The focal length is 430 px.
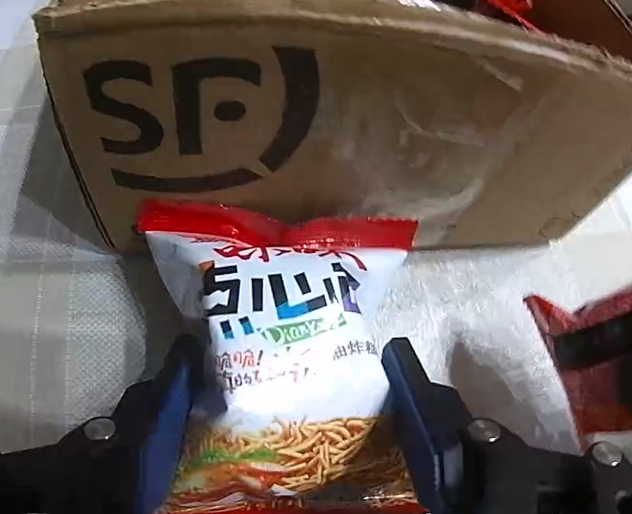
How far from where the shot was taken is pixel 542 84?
0.099 meters

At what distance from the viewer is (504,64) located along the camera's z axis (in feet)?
0.302

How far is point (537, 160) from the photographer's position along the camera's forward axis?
0.130 meters

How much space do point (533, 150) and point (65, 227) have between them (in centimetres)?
17.4

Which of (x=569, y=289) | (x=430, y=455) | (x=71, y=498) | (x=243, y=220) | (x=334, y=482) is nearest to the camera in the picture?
(x=71, y=498)

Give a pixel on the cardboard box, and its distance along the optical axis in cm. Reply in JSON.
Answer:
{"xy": [340, 131], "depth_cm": 10.7}

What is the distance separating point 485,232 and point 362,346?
0.094 meters

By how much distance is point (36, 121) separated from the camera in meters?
0.173

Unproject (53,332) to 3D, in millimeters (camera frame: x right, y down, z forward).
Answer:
(-93, 28, 133)

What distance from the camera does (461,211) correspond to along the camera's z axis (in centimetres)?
15.2

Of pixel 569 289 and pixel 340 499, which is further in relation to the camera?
pixel 569 289

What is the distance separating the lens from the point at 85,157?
0.101 metres

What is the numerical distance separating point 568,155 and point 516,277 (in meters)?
0.068

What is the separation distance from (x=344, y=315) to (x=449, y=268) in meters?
0.088

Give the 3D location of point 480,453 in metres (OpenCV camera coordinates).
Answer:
(0.030, 0.036, 0.069)

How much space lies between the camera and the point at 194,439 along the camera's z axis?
0.303ft

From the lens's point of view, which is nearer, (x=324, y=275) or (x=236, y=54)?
(x=236, y=54)

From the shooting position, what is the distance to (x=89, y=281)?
14.5 centimetres
